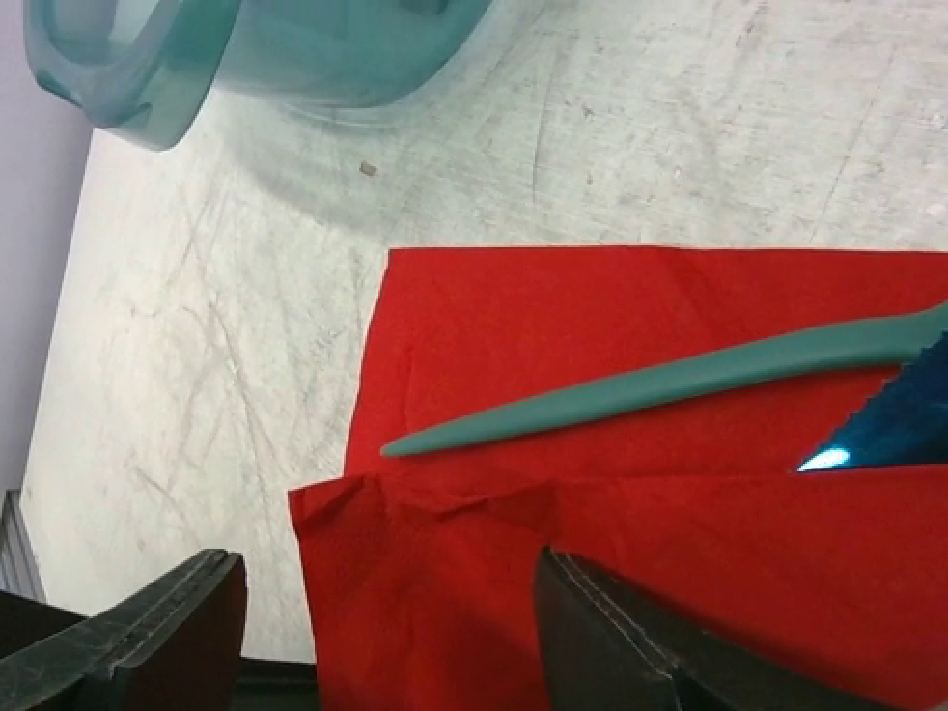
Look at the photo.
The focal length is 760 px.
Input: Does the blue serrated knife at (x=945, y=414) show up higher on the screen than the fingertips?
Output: Yes
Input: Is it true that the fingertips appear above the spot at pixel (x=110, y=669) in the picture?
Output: Yes
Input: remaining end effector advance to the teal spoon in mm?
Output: ~8 millimeters
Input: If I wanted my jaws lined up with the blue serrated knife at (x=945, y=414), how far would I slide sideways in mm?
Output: Right: 78 millimeters
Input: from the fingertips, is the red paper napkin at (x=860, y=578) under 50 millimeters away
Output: No
